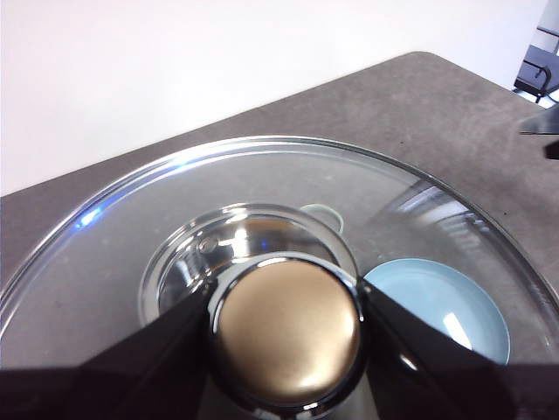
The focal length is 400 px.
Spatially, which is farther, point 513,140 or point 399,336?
point 513,140

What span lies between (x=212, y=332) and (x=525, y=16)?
5.280ft

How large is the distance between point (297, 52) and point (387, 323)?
2.879ft

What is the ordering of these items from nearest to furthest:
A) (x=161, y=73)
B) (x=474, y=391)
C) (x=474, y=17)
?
(x=474, y=391), (x=161, y=73), (x=474, y=17)

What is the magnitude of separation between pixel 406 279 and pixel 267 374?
51.6 centimetres

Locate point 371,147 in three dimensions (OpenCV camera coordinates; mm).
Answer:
(174, -128, 809)

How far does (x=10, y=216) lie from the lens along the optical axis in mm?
687

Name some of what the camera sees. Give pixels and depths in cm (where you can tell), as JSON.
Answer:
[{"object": "plate", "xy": [437, 301], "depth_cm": 55.1}, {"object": "steamer", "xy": [245, 253]}, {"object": "glass lid", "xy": [261, 175]}]

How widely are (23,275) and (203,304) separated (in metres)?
0.13

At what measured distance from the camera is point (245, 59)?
827mm

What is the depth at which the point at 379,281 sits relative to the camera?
566mm

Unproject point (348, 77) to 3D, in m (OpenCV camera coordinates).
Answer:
(0.157, -0.338, 1.012)

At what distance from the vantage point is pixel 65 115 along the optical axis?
692 millimetres

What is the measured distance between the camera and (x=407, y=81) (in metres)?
0.99

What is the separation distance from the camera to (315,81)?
976 mm

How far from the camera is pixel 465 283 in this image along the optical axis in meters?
0.56

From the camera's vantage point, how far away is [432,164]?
0.77 m

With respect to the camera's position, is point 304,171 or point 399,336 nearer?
point 399,336
